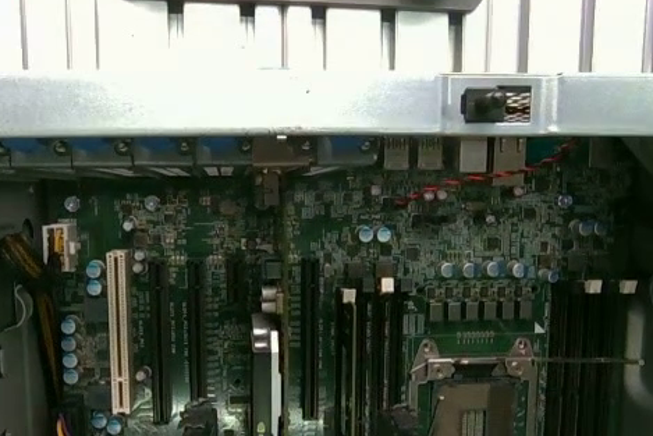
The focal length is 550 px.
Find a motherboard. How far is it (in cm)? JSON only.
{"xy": [302, 301], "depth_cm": 29.8}
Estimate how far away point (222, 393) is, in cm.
30.3
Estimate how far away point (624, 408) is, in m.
0.32
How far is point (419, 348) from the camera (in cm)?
30.7
